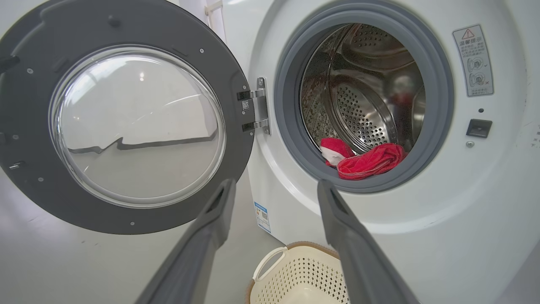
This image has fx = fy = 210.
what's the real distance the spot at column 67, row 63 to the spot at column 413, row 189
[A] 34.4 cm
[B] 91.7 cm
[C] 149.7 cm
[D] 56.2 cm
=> [D] 56.2 cm
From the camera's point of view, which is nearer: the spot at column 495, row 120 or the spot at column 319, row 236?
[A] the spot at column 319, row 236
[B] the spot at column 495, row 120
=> [B] the spot at column 495, row 120
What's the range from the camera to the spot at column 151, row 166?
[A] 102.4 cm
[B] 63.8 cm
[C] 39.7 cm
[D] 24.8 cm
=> [C] 39.7 cm
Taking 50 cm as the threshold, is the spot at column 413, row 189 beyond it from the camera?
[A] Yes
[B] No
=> [B] No
